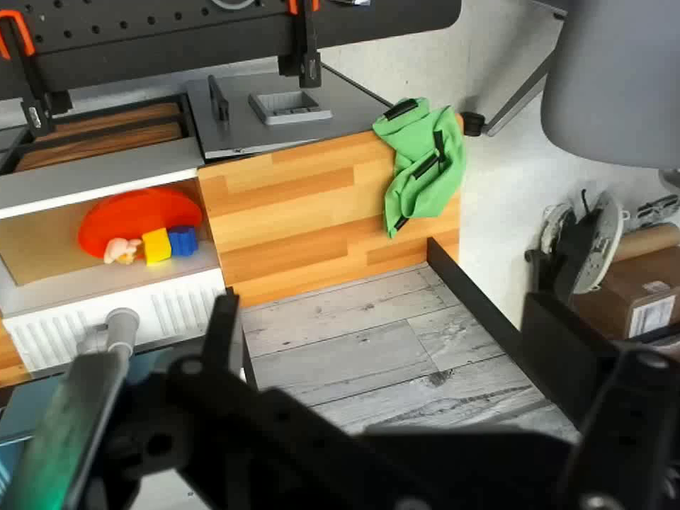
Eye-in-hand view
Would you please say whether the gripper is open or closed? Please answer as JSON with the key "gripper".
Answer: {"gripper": "open"}
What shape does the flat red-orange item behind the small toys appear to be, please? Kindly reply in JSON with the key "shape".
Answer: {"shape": "oval"}
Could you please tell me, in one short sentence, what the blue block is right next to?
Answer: The blue block is right next to a yellow block.
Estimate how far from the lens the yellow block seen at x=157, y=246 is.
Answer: 79.9cm
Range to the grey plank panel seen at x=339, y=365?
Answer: 73.5cm
